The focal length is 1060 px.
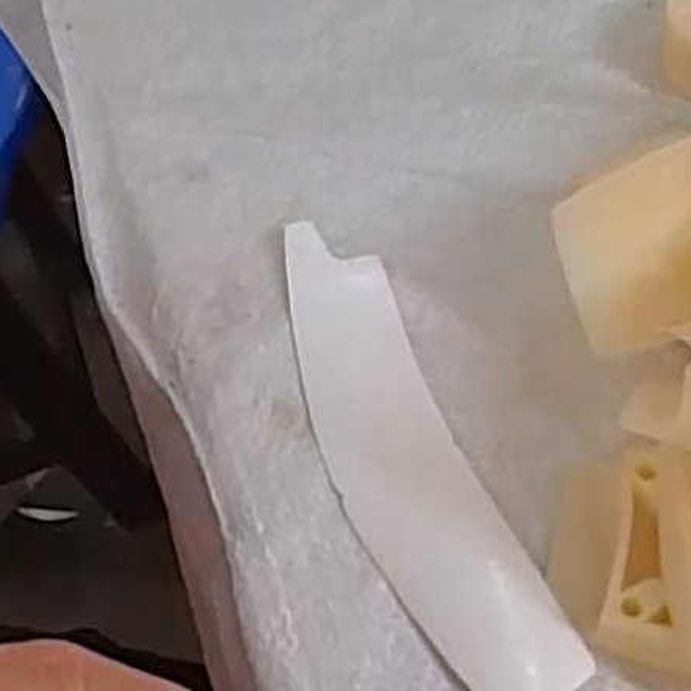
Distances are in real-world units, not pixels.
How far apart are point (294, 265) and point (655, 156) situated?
0.109m

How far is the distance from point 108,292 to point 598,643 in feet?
0.596

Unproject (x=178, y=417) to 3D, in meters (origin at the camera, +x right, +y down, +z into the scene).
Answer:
(-0.048, 0.020, 0.305)

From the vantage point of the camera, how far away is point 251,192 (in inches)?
13.13

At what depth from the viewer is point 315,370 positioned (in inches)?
11.82

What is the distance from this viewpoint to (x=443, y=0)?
0.377m

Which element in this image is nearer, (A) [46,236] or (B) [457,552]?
(B) [457,552]

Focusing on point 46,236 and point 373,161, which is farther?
point 46,236

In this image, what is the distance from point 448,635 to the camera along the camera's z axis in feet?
0.854

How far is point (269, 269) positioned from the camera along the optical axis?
31.9cm

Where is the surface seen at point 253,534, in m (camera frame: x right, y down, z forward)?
(-0.024, 0.048, 0.279)

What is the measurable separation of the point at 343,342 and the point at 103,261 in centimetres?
9.3

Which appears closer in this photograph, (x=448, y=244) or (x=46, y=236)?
(x=448, y=244)

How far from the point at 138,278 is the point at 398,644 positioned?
0.454 feet

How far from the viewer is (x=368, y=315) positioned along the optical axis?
0.308 meters

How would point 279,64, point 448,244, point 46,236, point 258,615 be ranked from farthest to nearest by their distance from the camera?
point 46,236, point 279,64, point 448,244, point 258,615

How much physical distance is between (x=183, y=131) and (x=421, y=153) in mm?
80

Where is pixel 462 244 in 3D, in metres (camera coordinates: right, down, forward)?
(0.035, -0.031, 0.321)

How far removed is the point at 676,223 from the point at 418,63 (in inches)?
4.97

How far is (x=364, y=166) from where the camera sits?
334 mm

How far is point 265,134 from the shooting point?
0.343 meters

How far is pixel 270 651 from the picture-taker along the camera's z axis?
0.265 metres

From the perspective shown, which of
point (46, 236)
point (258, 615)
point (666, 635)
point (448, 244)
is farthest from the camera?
point (46, 236)
